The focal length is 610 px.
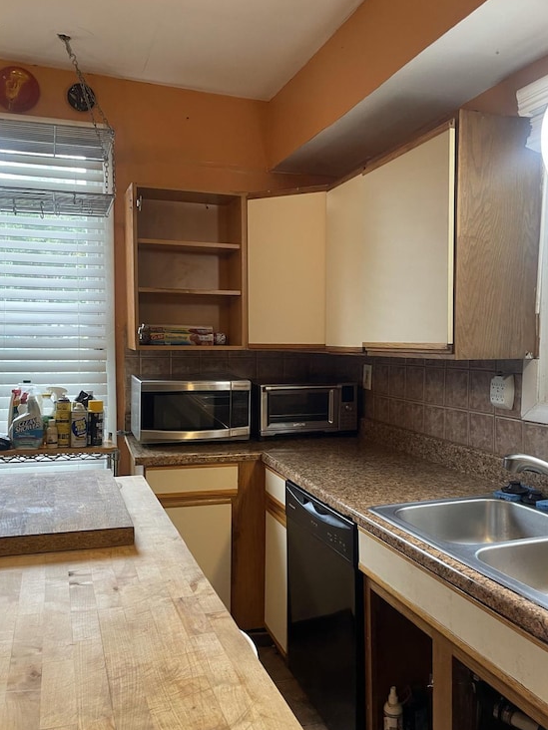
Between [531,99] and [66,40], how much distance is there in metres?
1.84

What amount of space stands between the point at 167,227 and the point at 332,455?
137 cm

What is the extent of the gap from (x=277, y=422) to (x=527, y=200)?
1408 mm

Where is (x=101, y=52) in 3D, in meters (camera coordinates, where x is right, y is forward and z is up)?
(-0.74, 2.63, 1.34)

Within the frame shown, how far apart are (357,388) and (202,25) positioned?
1687 millimetres

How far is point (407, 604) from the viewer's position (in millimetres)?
1503

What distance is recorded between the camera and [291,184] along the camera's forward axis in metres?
3.20

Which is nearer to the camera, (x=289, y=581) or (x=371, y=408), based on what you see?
(x=289, y=581)

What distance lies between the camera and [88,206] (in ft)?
8.76

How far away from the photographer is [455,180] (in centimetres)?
180

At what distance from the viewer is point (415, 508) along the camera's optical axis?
1749 mm

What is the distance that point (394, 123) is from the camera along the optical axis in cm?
241

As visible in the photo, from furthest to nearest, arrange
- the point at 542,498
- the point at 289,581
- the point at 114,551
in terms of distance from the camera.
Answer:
the point at 289,581 > the point at 542,498 > the point at 114,551

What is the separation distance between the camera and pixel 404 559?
1.51 m

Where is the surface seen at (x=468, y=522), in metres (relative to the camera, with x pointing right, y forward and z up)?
(0.58, 1.81, -0.47)

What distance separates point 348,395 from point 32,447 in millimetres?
1411

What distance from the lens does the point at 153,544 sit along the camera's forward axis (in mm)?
1356

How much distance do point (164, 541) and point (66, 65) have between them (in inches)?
91.3

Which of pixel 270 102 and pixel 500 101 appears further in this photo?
pixel 270 102

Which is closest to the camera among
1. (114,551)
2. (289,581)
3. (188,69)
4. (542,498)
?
(114,551)

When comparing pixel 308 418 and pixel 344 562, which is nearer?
pixel 344 562

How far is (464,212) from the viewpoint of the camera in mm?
1799

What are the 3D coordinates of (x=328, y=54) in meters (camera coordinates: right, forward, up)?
(0.22, 2.45, 1.24)
